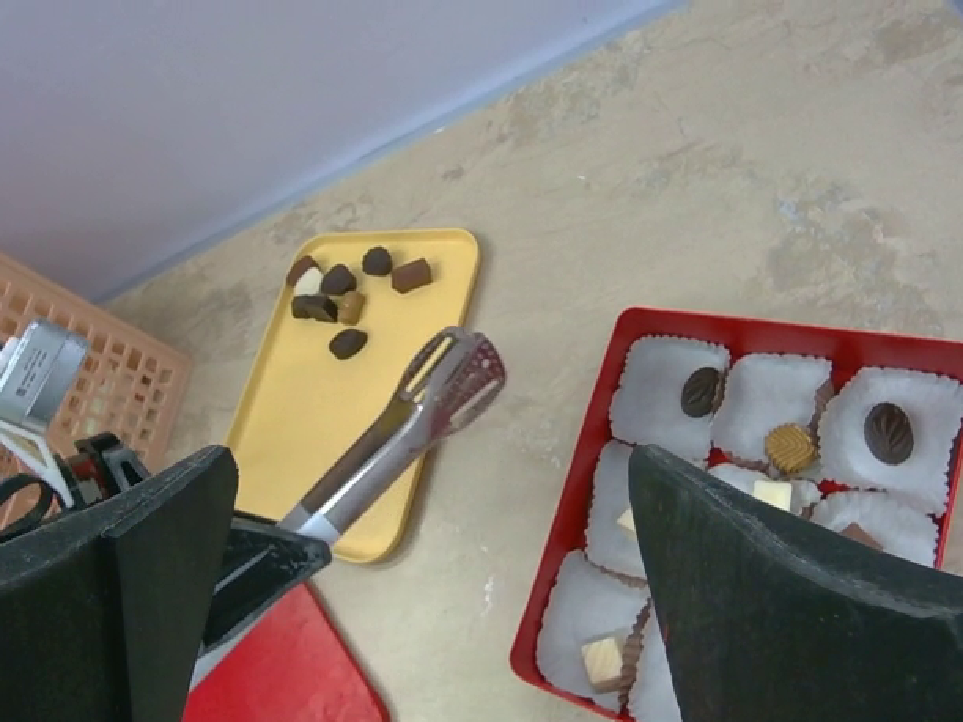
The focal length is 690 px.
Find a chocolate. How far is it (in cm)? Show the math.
Pixel: (889, 439)
Endpoints: (889, 403), (889, 463)
Size in pixels = 463 − 403 = 60 px
Physical size ≈ 3.6 cm
Depth = focal length × physical size ÷ size in pixels = 690 × 3.6 ÷ 60 = 41.4 cm
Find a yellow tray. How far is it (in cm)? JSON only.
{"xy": [315, 397], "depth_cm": 63.9}
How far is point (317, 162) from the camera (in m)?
0.767
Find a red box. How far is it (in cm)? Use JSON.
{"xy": [858, 349], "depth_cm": 41.0}
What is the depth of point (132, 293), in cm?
86.0
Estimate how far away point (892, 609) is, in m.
0.064
